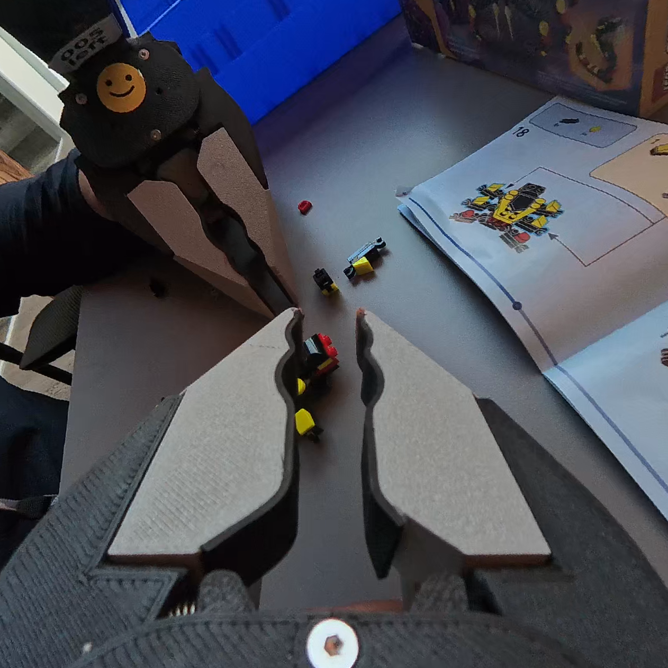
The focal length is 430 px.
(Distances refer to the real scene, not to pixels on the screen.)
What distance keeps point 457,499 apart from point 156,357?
26.6 cm

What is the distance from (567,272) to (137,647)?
0.170 metres

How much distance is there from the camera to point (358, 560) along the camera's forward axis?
161mm

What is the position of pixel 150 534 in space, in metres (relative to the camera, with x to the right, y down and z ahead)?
(-0.028, 0.031, 0.064)

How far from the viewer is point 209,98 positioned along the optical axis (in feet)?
0.778

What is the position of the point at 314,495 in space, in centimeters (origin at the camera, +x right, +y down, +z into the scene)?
(-0.9, 7.2, 18.4)

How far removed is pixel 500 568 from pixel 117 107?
0.877ft

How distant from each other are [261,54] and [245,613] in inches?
15.80

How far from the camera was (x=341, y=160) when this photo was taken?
304 millimetres

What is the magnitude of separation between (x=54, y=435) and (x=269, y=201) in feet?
0.909

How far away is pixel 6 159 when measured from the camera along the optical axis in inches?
39.76

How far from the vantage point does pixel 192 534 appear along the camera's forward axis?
64 millimetres

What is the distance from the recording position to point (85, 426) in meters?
0.295

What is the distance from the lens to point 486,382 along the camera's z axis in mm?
173

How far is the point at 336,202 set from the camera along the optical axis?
0.282 metres

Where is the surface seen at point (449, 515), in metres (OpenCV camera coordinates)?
(0.019, 0.030, 0.068)

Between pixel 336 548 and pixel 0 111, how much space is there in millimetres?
5395

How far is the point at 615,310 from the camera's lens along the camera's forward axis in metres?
0.158
